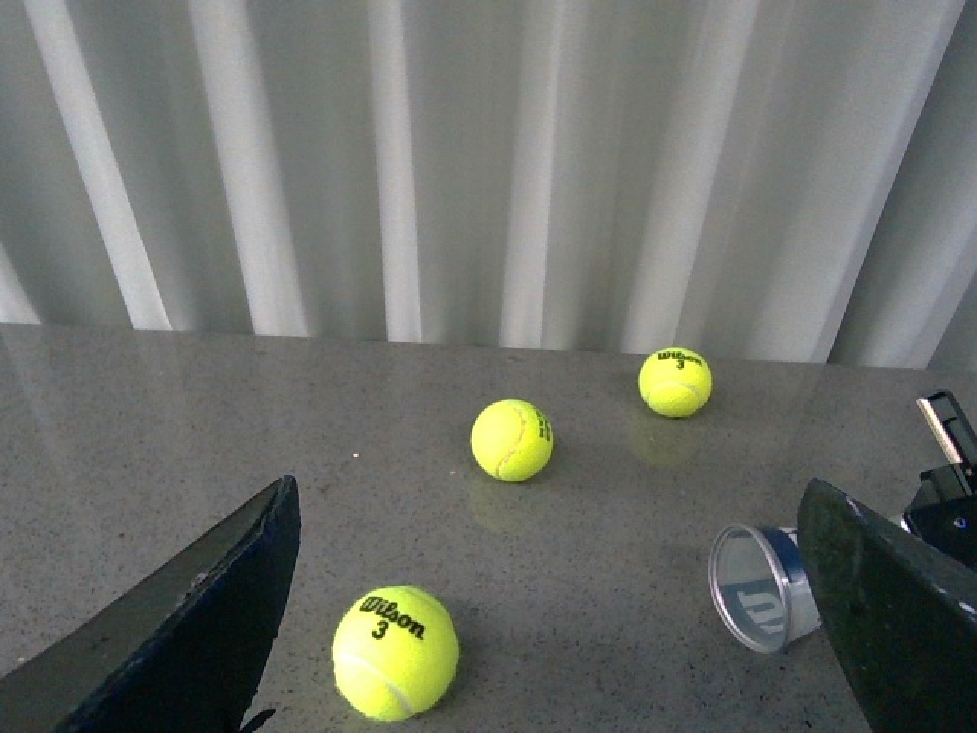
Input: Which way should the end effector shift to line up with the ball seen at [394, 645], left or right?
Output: Left.
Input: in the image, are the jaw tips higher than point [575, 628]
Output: Yes.
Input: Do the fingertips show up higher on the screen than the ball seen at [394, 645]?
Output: Yes.
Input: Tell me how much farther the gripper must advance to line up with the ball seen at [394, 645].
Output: About 121 millimeters.
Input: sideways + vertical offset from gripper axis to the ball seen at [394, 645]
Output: 56 millimeters left, 203 millimeters down.
